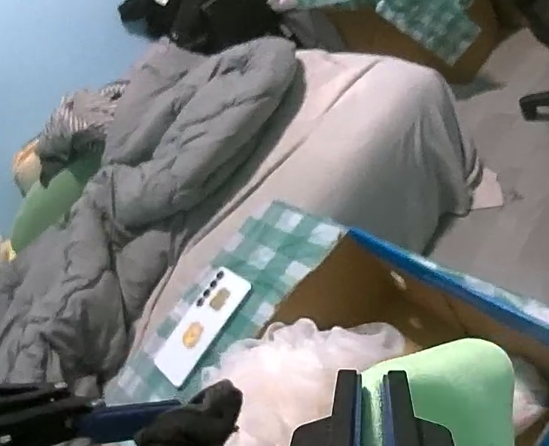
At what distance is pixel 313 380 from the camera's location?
0.864ft

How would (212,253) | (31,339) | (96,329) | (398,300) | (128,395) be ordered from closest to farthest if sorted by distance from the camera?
(398,300), (128,395), (31,339), (96,329), (212,253)

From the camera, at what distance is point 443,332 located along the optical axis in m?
0.390

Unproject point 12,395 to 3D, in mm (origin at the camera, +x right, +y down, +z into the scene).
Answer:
(-139, 81, 198)

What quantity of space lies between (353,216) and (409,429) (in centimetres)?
101.2

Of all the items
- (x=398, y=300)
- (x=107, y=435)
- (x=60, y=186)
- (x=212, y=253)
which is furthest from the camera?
(x=60, y=186)

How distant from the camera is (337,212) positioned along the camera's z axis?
1.053m

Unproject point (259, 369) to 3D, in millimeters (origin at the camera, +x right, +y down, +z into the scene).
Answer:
(-11, 93, 288)

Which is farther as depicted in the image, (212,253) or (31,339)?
(212,253)

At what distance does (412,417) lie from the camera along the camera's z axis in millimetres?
93

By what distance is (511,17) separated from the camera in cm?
172.3

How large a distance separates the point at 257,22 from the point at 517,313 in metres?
1.973

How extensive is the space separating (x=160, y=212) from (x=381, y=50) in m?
1.226

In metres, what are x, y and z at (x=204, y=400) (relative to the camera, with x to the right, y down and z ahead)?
(-0.035, 0.082, 0.206)

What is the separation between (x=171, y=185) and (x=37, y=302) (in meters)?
0.424

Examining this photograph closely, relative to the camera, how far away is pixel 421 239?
1.293 metres

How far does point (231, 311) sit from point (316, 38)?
177.1 cm

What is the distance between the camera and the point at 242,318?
552mm

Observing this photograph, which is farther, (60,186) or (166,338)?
(60,186)

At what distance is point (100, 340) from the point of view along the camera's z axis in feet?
3.234

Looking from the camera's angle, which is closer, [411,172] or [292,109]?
[411,172]

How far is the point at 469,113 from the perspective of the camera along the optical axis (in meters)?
1.585

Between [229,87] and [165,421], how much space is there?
1.090 m
